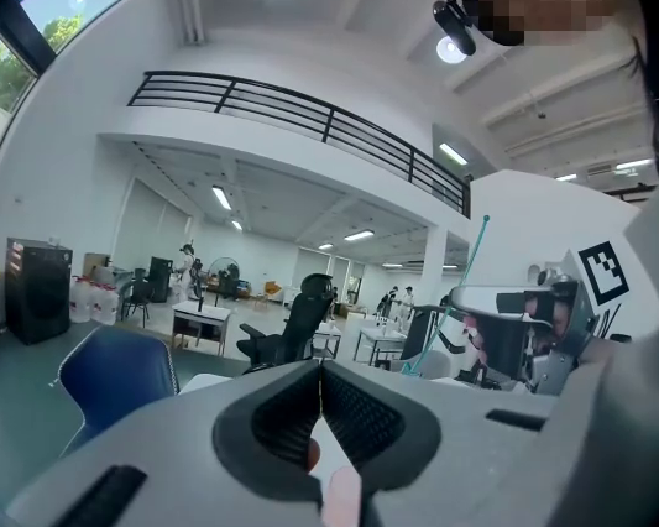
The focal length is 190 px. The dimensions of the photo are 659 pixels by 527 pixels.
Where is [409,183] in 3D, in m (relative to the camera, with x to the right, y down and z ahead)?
(1.179, -1.165, 2.529)

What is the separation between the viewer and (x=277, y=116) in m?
2.064

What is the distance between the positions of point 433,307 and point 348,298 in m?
3.323

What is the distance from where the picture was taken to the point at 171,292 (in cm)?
393.6

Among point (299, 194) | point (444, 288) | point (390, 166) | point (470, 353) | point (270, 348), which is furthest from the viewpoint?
point (444, 288)

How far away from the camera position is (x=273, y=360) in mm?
1231

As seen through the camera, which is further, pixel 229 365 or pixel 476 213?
pixel 476 213

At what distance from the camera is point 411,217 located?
275.0cm

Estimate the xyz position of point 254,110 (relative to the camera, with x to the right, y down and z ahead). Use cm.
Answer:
(-95.2, -203.3, 195.4)

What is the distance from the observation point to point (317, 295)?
1.304 m

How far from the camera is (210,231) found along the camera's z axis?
471.1 cm

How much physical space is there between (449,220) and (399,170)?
117.0 cm

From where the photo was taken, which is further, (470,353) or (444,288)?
(444,288)

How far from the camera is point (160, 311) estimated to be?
275.1cm

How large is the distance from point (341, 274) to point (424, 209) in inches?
122.88

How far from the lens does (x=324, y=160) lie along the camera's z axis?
2.101 metres

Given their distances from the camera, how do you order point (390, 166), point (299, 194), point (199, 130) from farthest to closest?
point (299, 194), point (390, 166), point (199, 130)

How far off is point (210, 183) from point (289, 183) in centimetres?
175.8

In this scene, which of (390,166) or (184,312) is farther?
(390,166)

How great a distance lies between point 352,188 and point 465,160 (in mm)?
4058

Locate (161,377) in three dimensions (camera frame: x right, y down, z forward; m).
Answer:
(-0.503, 0.346, 0.378)

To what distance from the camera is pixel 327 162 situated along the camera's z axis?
2112 millimetres

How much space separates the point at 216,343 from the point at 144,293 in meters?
1.706
